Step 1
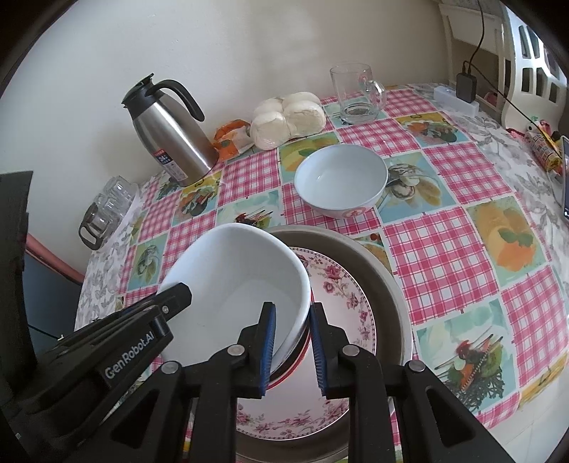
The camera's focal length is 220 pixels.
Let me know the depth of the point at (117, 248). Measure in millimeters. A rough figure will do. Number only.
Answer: 480
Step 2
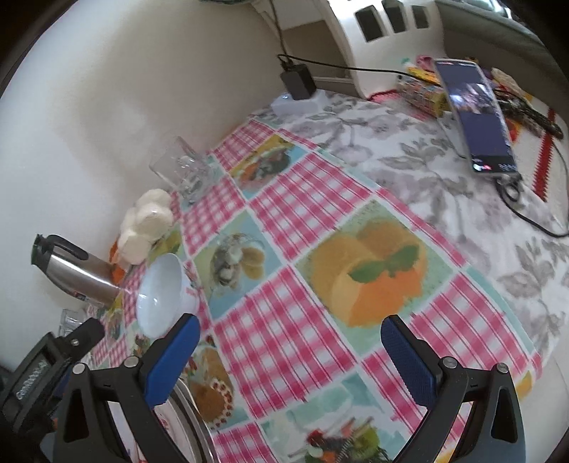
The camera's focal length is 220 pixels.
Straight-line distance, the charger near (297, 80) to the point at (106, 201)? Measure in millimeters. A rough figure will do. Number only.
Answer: 569
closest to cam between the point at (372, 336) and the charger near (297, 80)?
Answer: point at (372, 336)
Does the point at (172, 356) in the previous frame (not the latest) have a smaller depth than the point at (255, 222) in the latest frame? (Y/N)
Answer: Y
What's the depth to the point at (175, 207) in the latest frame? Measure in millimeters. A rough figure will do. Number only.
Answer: 431
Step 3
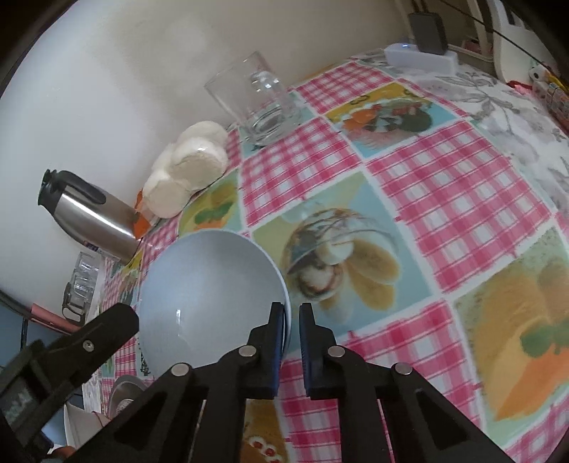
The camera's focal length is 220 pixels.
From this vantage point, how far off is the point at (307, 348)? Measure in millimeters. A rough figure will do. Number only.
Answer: 81
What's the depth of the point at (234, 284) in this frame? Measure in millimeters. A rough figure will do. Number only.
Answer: 151
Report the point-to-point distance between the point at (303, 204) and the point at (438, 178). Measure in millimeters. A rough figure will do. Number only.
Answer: 117
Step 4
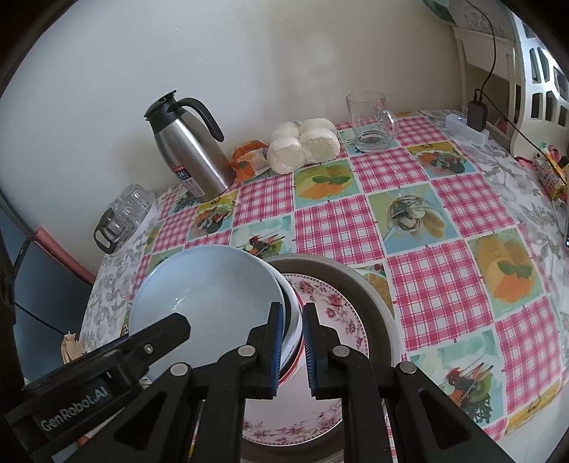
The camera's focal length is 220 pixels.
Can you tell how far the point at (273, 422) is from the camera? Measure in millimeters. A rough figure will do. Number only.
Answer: 164
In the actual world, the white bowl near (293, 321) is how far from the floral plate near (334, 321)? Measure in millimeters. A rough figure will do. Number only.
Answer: 97
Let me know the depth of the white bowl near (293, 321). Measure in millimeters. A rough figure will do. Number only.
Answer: 128
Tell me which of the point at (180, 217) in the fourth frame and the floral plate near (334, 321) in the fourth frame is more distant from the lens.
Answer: point at (180, 217) in the fourth frame
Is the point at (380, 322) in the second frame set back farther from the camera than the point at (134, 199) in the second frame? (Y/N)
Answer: N
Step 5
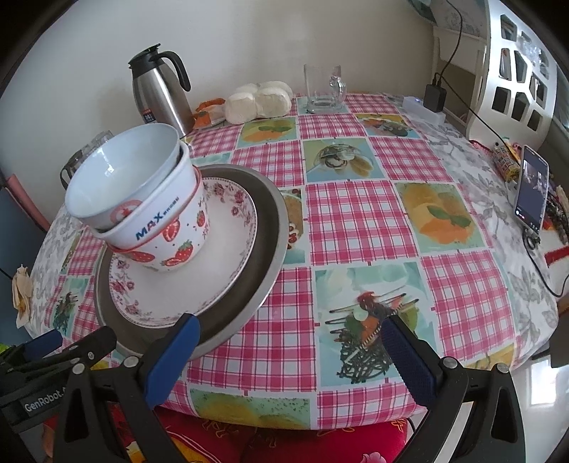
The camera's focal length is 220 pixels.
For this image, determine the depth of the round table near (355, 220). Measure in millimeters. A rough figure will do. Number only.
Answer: 248
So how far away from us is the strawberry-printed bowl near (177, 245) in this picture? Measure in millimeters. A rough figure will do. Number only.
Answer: 166
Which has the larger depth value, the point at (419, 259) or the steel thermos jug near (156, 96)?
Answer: steel thermos jug near (156, 96)
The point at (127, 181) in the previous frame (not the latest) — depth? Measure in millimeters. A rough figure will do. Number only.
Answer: 638
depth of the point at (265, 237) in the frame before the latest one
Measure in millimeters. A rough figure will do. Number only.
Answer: 361
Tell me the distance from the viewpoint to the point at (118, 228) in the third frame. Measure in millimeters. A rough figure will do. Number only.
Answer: 343
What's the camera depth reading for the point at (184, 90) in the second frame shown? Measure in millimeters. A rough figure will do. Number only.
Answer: 384
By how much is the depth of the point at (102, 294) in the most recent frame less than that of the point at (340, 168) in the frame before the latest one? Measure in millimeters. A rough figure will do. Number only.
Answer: 224
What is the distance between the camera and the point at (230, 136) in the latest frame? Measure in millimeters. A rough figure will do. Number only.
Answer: 399
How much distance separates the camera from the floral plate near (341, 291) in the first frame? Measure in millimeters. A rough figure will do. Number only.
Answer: 189
